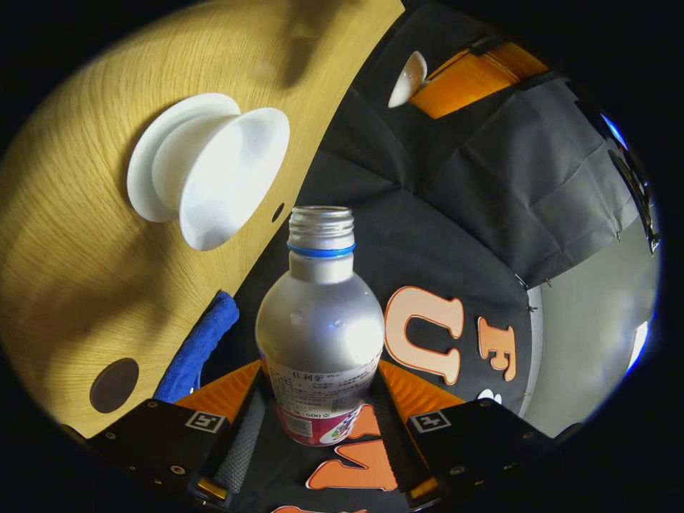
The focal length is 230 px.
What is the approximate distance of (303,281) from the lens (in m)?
0.090

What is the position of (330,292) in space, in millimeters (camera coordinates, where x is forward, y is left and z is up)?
(89, 4, -16)

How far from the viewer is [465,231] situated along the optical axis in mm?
885

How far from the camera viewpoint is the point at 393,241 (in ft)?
2.410

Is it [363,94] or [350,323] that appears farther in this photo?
[363,94]

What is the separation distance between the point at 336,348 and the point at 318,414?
55 mm

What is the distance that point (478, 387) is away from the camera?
0.608m

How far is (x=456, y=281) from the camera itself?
771mm

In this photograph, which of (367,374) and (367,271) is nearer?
(367,374)

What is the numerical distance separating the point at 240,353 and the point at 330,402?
455 millimetres

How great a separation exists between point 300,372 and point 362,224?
671 millimetres

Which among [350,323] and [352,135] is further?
[352,135]

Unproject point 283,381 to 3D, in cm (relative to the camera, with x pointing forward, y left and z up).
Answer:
(8.8, 2.5, -6.5)

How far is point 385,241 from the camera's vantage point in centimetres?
72.5

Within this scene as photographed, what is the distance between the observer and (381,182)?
0.775 meters

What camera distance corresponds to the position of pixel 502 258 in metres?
0.956

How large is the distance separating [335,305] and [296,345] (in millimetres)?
24
